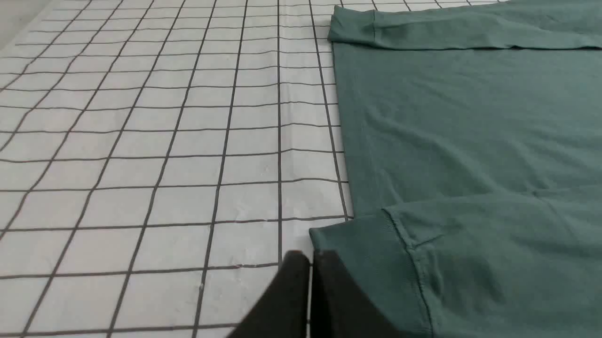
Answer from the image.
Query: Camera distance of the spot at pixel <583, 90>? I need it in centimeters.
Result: 42.7
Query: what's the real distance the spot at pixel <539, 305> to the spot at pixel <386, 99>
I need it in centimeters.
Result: 23.9
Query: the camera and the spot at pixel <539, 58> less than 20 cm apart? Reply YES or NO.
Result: NO
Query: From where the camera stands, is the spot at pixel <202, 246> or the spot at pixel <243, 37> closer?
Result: spot at pixel <202, 246>
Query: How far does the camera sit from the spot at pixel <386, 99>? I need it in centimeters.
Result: 42.7
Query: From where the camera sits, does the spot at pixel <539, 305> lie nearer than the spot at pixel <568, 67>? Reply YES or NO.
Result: YES
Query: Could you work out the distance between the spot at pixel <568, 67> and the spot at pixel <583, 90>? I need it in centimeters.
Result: 4.9
